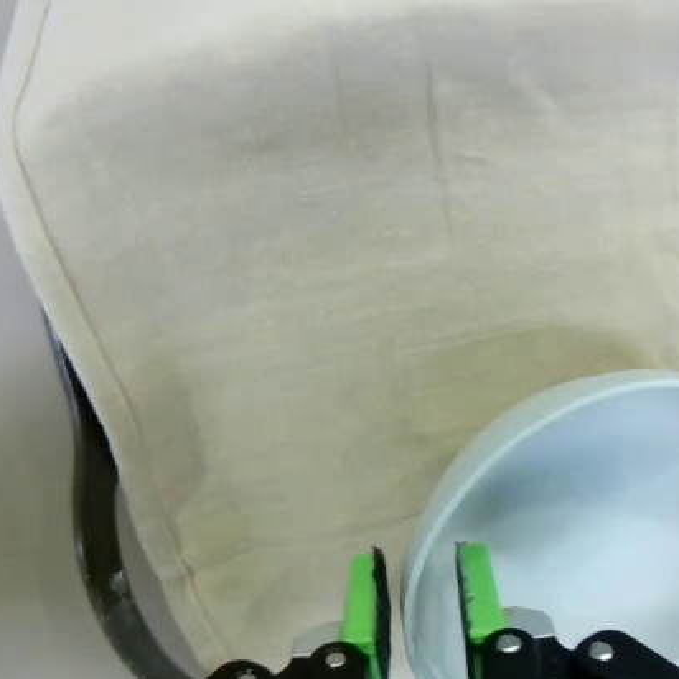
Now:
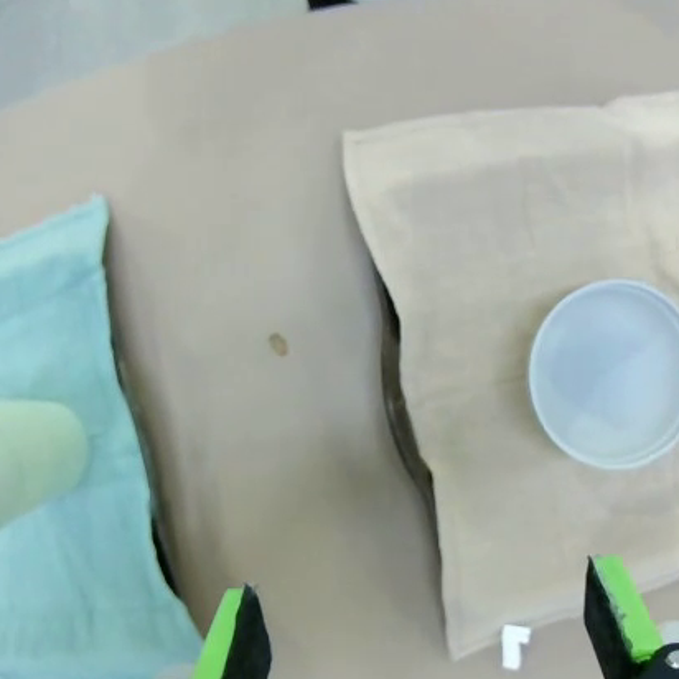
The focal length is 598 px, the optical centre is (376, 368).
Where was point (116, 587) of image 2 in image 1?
out of view
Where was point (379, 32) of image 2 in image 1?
out of view
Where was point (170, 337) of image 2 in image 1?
out of view
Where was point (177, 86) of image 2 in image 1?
out of view
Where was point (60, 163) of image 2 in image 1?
out of view
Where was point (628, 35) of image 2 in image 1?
out of view
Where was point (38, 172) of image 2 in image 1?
out of view
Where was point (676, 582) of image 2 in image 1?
out of view
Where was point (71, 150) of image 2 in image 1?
out of view
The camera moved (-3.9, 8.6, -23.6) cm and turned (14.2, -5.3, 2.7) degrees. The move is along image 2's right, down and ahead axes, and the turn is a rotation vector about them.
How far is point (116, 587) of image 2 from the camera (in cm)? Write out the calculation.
Same point in image 1: out of view, so can't triangulate
Depth by eye ≈ 34.9 cm
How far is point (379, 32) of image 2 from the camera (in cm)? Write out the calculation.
Same point in image 1: out of view, so can't triangulate
Depth by eye ≈ 39.1 cm
